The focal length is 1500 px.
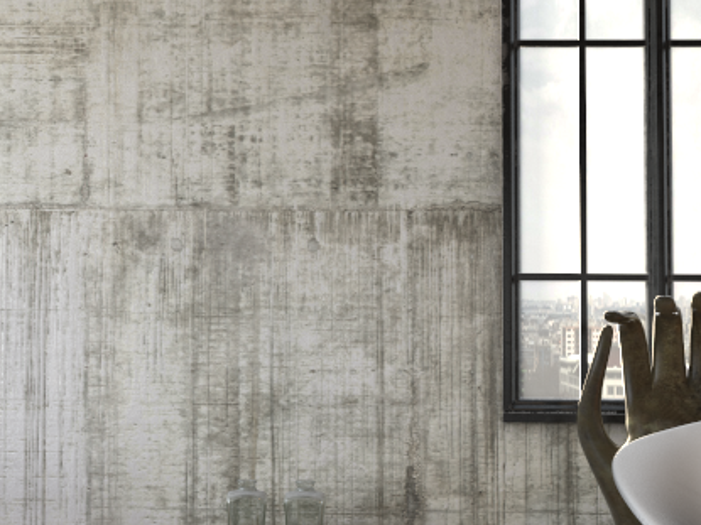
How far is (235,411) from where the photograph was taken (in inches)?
254

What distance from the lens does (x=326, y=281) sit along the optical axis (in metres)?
6.51

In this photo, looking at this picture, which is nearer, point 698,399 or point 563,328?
point 698,399

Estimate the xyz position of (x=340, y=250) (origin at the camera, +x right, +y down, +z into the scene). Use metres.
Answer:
(-0.05, -0.05, 6.52)

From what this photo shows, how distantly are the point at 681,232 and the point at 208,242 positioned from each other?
2.07m

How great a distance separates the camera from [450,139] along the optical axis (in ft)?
21.5

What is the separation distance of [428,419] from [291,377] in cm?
62

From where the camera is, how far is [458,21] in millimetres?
6594

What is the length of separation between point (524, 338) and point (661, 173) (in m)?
0.94

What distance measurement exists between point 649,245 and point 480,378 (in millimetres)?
953

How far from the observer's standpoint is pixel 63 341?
21.2 ft

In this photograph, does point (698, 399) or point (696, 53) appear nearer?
point (698, 399)

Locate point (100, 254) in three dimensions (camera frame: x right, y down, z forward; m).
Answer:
(-1.09, -0.04, 6.50)

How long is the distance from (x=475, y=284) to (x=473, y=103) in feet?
2.59

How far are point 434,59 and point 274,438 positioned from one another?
1791 millimetres

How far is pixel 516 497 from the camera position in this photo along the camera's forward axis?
21.2 ft

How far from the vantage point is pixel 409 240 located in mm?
6521

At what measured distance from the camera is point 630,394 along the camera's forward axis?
20.0 feet

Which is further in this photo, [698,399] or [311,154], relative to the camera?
[311,154]

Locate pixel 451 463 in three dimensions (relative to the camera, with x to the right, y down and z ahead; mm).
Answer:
(432, 863, 6459)

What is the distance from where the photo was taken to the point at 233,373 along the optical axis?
21.2 feet
